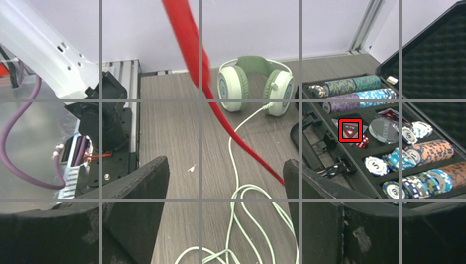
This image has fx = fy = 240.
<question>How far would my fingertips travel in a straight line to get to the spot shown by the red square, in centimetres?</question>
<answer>about 39.9 centimetres</answer>
